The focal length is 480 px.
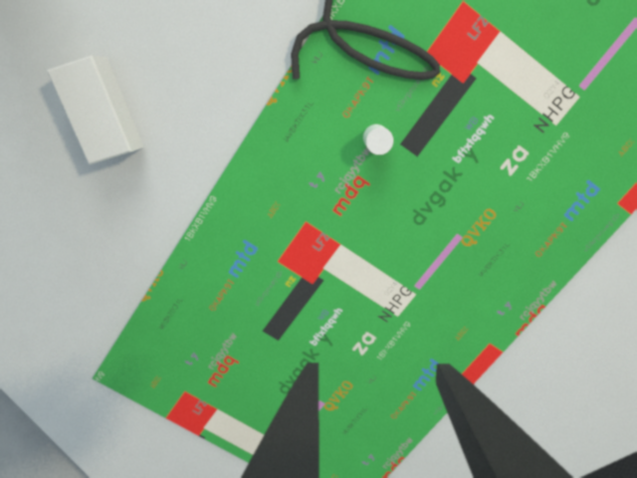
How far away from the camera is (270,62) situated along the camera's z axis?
342 mm

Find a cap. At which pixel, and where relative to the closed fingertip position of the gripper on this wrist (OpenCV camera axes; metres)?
(377, 139), offset (0.023, -0.109, 0.185)

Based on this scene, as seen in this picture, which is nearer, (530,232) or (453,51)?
(453,51)

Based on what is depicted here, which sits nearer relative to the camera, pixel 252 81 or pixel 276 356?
pixel 252 81

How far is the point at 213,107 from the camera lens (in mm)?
352

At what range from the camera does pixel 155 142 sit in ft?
1.180

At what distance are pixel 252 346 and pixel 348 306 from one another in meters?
0.090

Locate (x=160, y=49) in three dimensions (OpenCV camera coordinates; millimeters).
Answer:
(-112, -134, 339)

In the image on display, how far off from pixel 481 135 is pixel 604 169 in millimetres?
100

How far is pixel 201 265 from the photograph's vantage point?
0.388 m

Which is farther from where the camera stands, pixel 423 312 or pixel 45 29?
pixel 423 312

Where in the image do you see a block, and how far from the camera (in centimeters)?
(96, 108), 32.6 centimeters

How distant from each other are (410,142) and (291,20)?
0.398 ft

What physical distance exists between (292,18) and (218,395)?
1.034 feet

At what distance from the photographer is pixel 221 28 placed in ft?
1.099

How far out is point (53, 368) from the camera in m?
0.421

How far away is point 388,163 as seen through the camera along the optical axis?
362 millimetres

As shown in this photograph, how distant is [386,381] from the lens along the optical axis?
0.423 metres

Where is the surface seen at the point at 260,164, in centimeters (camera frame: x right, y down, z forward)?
(-4.4, -5.6, 36.2)
